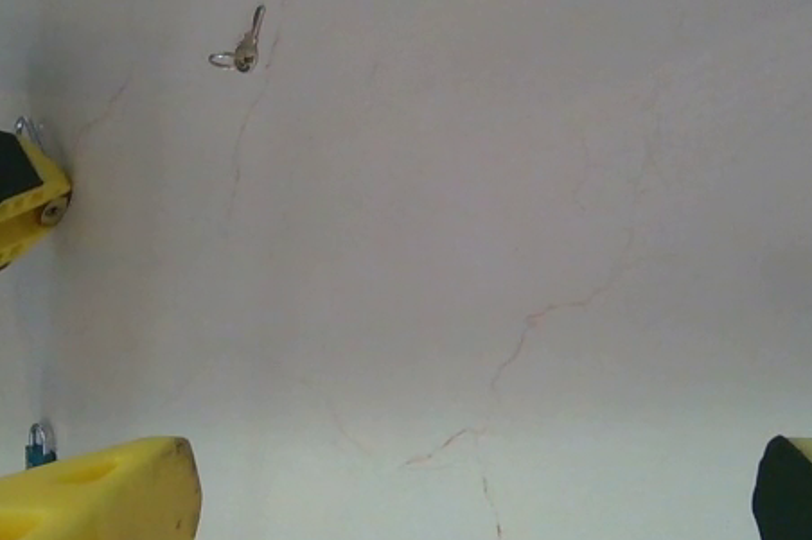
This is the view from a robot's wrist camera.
[request] how much distance between gripper fingers and the small silvery key
Give it in inches. Just the number.
[reply] 10.4
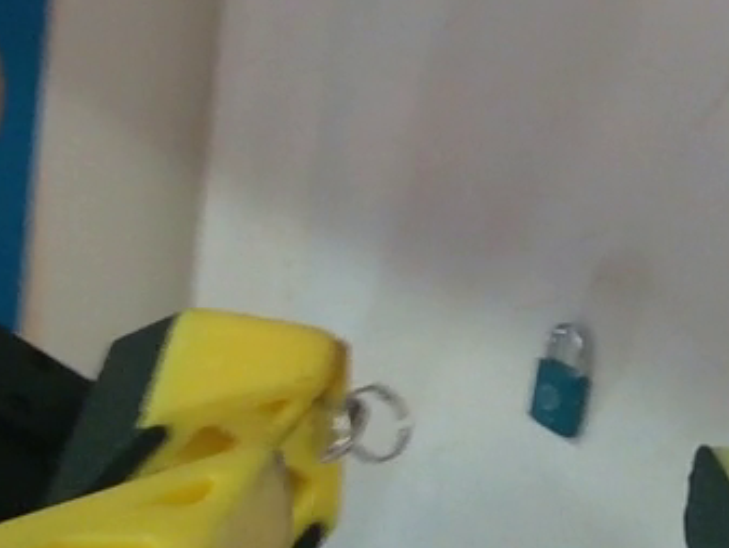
[request] how much distance between gripper fingers and the small teal padlock
Give it in inches. Just the number.
[reply] 9.7
